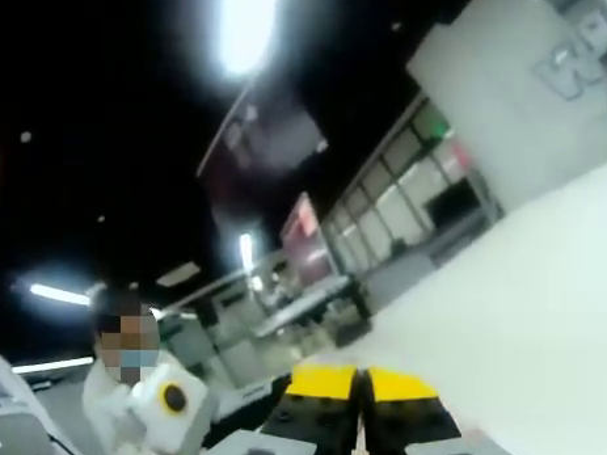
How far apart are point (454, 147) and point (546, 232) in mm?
3267

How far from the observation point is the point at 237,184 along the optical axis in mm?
922

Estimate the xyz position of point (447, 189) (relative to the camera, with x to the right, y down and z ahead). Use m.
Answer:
(2.044, -0.571, 3.571)

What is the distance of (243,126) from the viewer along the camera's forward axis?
830 millimetres

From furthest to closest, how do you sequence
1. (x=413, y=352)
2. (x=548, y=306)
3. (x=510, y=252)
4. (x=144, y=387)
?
(x=510, y=252) > (x=413, y=352) > (x=548, y=306) > (x=144, y=387)

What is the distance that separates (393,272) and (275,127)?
223.7 cm

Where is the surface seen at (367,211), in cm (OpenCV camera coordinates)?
(123.9, -30.9, 527.0)

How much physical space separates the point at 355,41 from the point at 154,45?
225.6 cm

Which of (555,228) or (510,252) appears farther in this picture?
(510,252)

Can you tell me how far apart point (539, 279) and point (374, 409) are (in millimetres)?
360

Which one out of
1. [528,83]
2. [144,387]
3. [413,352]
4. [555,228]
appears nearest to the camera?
[144,387]

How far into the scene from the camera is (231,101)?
257.9cm

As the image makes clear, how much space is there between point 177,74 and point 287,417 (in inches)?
106.99

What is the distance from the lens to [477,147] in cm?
284.5

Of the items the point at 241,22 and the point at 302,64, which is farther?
the point at 302,64

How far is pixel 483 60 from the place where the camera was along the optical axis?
2386mm

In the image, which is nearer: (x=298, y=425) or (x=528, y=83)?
(x=298, y=425)

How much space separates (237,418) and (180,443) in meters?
0.06

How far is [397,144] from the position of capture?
4.26 meters

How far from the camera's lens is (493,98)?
2.46 m

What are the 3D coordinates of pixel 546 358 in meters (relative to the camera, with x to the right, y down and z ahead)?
(0.191, 0.107, 0.140)

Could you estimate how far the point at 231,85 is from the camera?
2.41 m

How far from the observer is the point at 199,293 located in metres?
4.58
